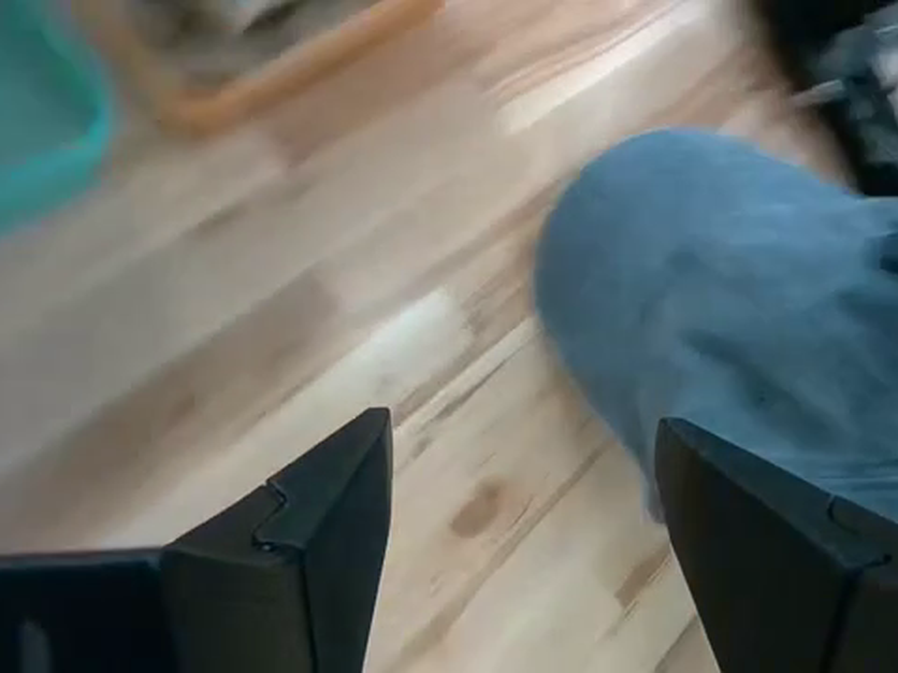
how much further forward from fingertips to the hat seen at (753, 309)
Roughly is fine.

14 centimetres.

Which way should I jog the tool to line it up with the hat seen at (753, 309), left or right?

Right.

